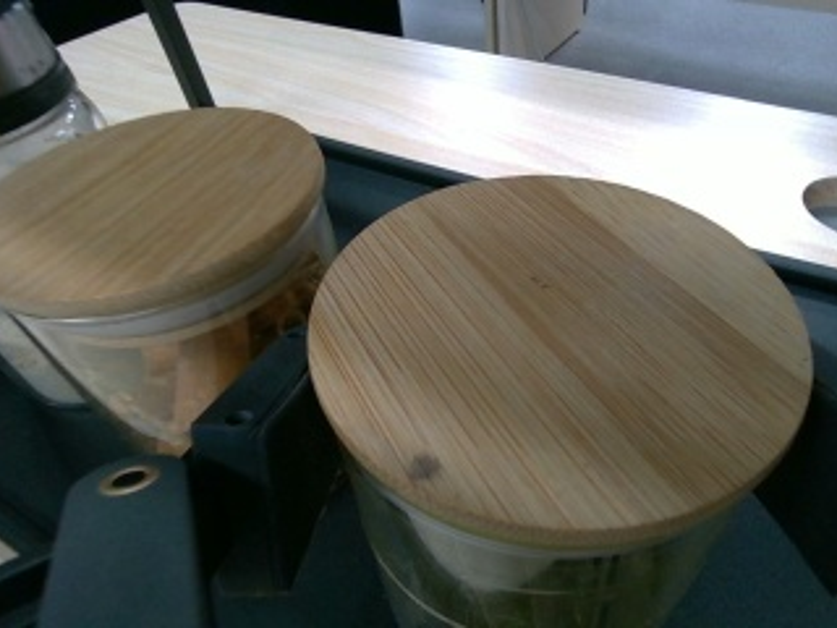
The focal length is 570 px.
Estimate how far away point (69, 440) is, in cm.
20.0
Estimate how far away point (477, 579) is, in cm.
6.9
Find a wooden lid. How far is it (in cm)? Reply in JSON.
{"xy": [561, 354], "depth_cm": 7.4}
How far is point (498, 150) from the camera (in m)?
0.340
